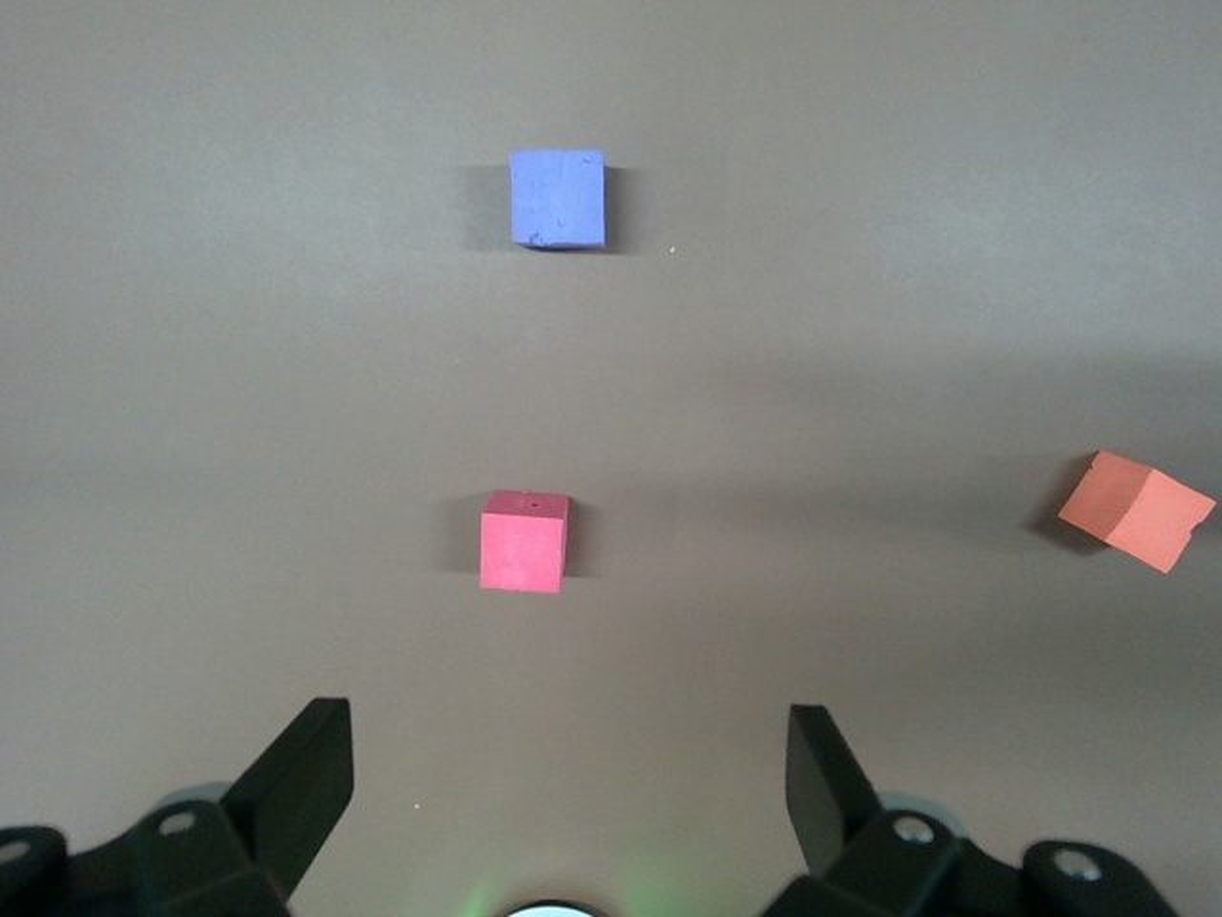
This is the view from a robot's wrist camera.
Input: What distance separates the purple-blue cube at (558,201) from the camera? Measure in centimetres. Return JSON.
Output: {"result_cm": 48.5}
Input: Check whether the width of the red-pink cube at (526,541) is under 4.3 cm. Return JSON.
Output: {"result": false}
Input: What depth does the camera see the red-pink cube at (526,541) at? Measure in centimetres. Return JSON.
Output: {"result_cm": 54.7}
